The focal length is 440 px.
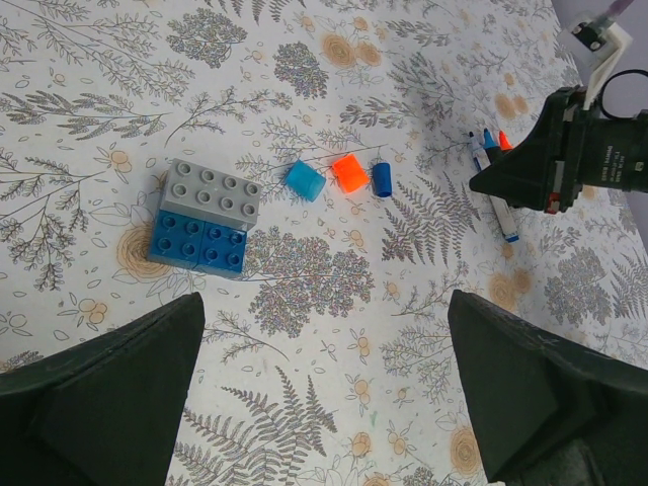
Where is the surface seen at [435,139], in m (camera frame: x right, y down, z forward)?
(0.127, -0.117, 0.491)

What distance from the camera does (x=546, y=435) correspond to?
3.23 inches

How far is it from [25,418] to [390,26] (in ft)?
1.757

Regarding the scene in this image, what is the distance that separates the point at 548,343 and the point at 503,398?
18 millimetres

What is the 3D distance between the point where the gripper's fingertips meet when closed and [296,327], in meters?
0.202

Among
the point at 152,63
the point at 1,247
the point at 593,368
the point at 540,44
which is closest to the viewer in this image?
the point at 593,368

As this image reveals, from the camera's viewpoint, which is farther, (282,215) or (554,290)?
(554,290)

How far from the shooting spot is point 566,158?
352mm

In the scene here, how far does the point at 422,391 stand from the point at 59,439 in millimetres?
357

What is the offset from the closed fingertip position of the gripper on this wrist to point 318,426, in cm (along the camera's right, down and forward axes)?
(-0.5, 12.0, 18.2)

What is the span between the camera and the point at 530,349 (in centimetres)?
9.0

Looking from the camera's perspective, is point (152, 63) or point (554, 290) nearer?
point (152, 63)

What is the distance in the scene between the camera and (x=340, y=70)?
447mm

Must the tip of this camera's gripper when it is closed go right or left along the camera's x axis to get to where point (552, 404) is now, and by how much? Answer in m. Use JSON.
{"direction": "right", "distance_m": 0.042}

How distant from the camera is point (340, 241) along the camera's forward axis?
388 millimetres

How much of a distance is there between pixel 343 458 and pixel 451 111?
0.397 m

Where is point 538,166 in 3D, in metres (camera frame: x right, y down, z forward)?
(0.191, -0.068, 0.383)

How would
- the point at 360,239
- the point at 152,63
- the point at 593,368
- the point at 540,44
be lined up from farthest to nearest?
1. the point at 540,44
2. the point at 360,239
3. the point at 152,63
4. the point at 593,368

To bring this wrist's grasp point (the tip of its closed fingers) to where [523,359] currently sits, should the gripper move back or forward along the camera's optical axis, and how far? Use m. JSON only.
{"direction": "back", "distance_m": 0.058}

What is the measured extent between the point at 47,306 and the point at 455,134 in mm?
440

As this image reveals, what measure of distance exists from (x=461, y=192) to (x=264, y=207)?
0.790 feet

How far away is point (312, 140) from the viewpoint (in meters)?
0.404

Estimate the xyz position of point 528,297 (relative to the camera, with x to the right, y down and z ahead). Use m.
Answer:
(0.237, 0.063, 0.497)

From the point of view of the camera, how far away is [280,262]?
0.354 m

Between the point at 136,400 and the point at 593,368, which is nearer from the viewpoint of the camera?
the point at 593,368

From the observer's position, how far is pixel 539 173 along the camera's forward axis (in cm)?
38.5

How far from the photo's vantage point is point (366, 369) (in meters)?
0.365
